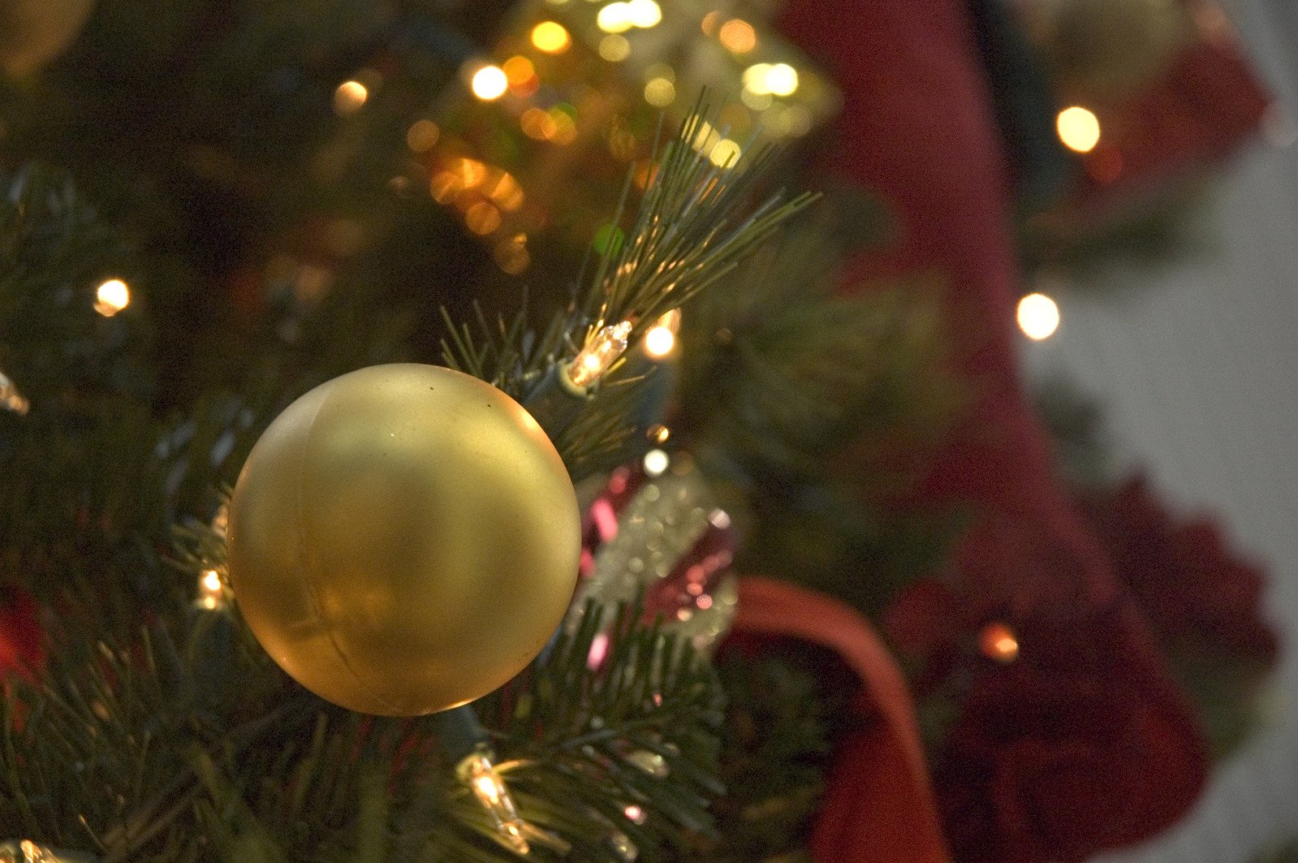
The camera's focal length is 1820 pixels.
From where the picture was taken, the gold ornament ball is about 12.6 inches away.
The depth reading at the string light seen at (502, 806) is 13.5 inches.
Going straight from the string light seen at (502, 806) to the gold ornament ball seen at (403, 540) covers 2.3 inches.
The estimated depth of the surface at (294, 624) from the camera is 12.8 inches.
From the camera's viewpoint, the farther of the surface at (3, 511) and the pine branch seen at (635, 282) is the surface at (3, 511).
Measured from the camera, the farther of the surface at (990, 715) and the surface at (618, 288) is the surface at (990, 715).
